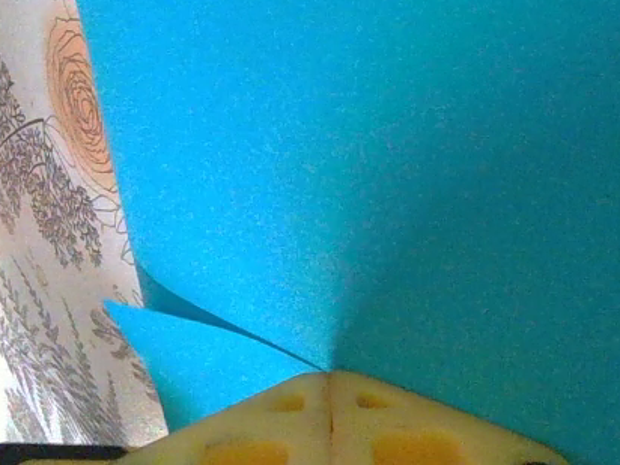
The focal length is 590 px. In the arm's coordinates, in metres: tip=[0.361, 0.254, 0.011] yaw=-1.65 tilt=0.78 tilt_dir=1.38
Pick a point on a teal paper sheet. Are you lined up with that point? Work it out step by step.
Teal paper sheet: pixel (408, 54)
Going straight down, the gripper lands at: (336, 396)
Error right in the picture ≈ 0.014 m
Error up in the picture ≈ 0.056 m
Picture right, in the arm's axes = (cos(yaw), sin(yaw)) = (cos(-1.65), sin(-1.65)) = (-0.079, -0.997)
Picture up, in the arm's axes = (-sin(yaw), cos(yaw)) = (0.997, -0.079)
Move = error right * picture right + error up * picture up = 0.014 * (-0.079, -0.997) + 0.056 * (0.997, -0.079) = (0.055, -0.018) m
New position = tip + move = (0.361, 0.254) + (0.055, -0.018) = (0.416, 0.236) m
Length of the move = sqrt(0.055^2 + (-0.018)^2) = 0.058 m
Lined up (within 0.02 m)? 0.058 >= 0.02, so no
